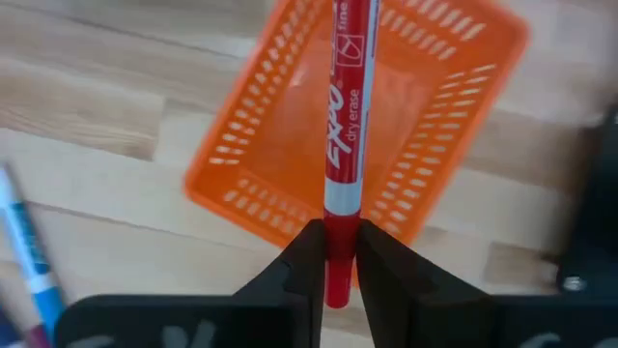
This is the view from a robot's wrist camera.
Q1. Report the depth value at point (142, 112). (Unit: cm)
A1. 20.7cm

Q2. How far is the orange bin at pixel (398, 118) to the red marker at pixel (343, 116), in cm?
A2. 13.6cm

Q3. How far from the camera would you say point (407, 43) is, in cm?
A3. 19.8cm

Q4. Point (15, 159) — depth, in cm?
A4. 20.9cm

Q5. what depth is the red marker at pixel (343, 116) at
(Unit: cm)
A5. 8.1cm

Q6. In this picture, how far from the camera is the orange bin at pixel (398, 118), in cm?
A6. 20.6cm

